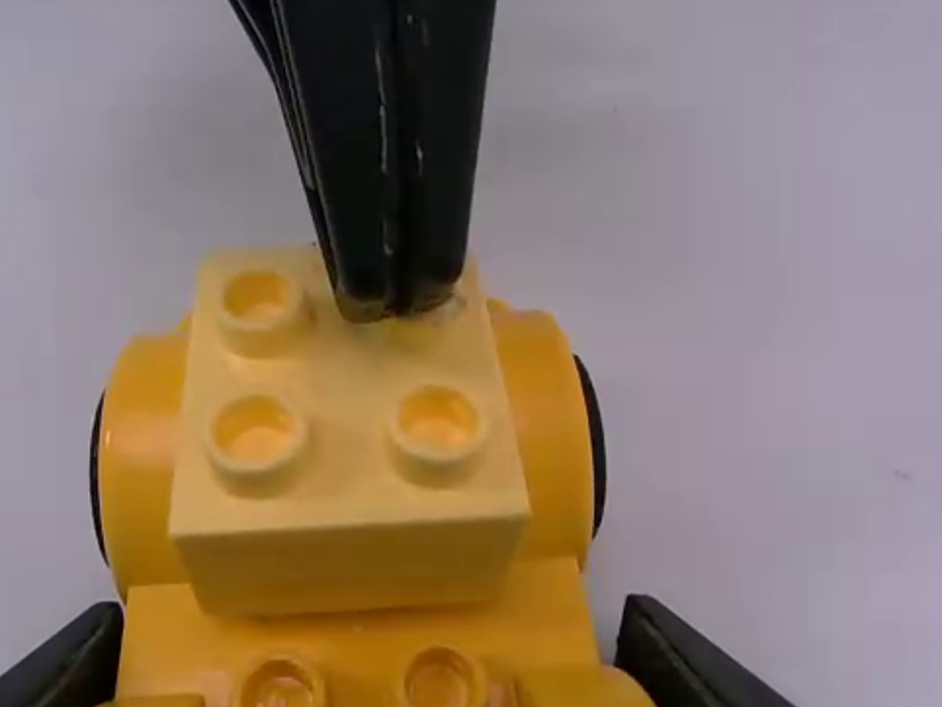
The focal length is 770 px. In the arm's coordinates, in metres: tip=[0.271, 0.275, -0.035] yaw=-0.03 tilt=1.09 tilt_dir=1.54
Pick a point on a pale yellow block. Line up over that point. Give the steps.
Pale yellow block: pixel (348, 473)
Where the gripper would land: (377, 645)
Error right in the picture: about -0.002 m
Error up in the picture: about 0.004 m
Picture right, in the arm's axes = (cos(yaw), sin(yaw)) = (cos(-0.03), sin(-0.03)) = (1.000, -0.030)
Picture up, in the arm's axes = (-sin(yaw), cos(yaw)) = (0.030, 1.000)
Move = error right * picture right + error up * picture up = -0.002 * (1.000, -0.030) + 0.004 * (0.030, 1.000) = (-0.002, 0.004) m
New position = tip + move = (0.271, 0.275) + (-0.002, 0.004) = (0.269, 0.279) m
Length of the move = sqrt((-0.002)^2 + 0.004^2) = 0.004 m
Already lined up (within 0.02 m)? 0.004 < 0.02, so yes
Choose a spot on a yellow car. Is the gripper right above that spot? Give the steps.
Yellow car: pixel (149, 454)
Where the gripper would land: (377, 645)
Error right in the picture: about -0.024 m
Error up in the picture: about 0.012 m
Picture right, in the arm's axes = (cos(yaw), sin(yaw)) = (cos(-0.03), sin(-0.03)) = (1.000, -0.030)
Picture up, in the arm's axes = (-sin(yaw), cos(yaw)) = (0.030, 1.000)
Move = error right * picture right + error up * picture up = -0.024 * (1.000, -0.030) + 0.012 * (0.030, 1.000) = (-0.024, 0.013) m
New position = tip + move = (0.271, 0.275) + (-0.024, 0.013) = (0.247, 0.288) m
Length of the move = sqrt((-0.024)^2 + 0.013^2) = 0.027 m
Lined up (within 0.02 m)? 0.027 >= 0.02, so no
